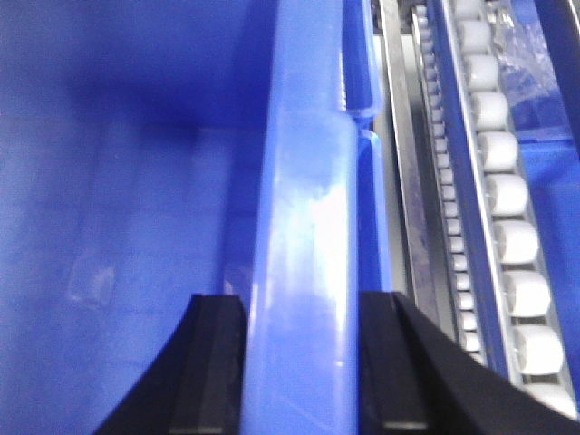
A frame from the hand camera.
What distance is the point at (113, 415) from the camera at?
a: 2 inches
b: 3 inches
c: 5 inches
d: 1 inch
b
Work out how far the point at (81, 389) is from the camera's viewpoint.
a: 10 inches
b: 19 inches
a
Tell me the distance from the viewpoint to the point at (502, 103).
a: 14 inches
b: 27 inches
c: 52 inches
a
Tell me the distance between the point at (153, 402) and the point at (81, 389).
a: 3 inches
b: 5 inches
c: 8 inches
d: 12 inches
c
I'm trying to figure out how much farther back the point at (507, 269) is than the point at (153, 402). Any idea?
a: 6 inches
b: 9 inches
b
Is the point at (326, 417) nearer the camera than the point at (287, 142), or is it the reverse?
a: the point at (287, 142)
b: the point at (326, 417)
b
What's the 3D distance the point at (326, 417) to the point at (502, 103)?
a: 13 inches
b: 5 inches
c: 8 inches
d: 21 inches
a
